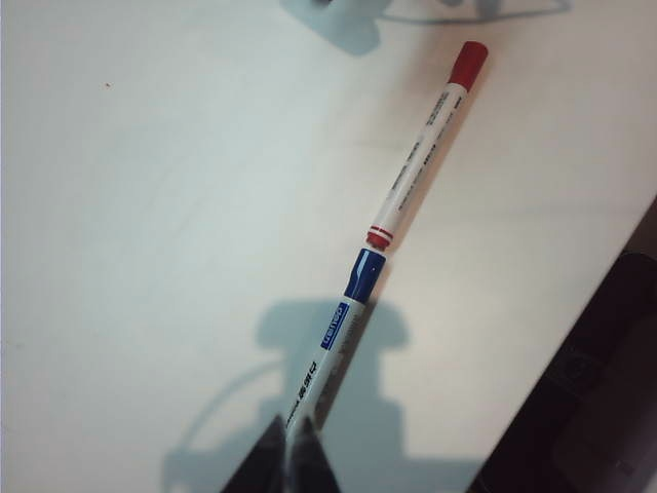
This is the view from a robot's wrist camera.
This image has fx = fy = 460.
**Question:** Check the length of the red cap at (473,53).
Options: 3.0 cm | 6.0 cm
**Answer:** 3.0 cm

**Question:** Distance of the red cap at (473,53) from the lens?
Options: 14.9 cm | 57.7 cm | 29.3 cm
**Answer:** 29.3 cm

**Question:** What's the minimum gripper opening that fits around the red cap at (473,53)?
**Answer:** 1.5 cm

